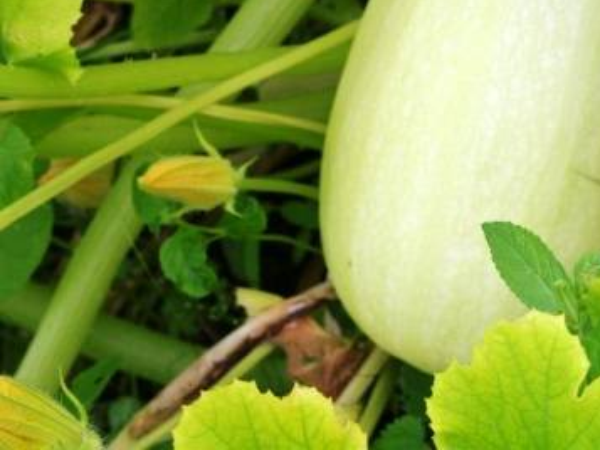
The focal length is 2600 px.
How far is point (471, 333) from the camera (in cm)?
119.2
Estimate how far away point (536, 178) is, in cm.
117.7
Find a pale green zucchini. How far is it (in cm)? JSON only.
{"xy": [518, 69], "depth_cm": 117.8}
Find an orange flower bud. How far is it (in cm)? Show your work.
Position in the image: (192, 180)
Edge pixels: (140, 177), (237, 183)
Size in the image = sqrt((237 - 140)^2 + (183 - 177)^2) = 97 px
Real size ≈ 4.5 cm
Depth = focal length * real size / size in the image = 2600 * 4.5 / 97 = 120.6 cm
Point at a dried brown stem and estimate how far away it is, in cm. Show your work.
Position in the image: (226, 358)
Edge pixels: (128, 430), (328, 282)
Size in the image = sqrt((328 - 128)^2 + (430 - 282)^2) = 249 px
Real size ≈ 12.2 cm
Depth = focal length * real size / size in the image = 2600 * 12.2 / 249 = 127.4 cm
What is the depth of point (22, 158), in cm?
116.9
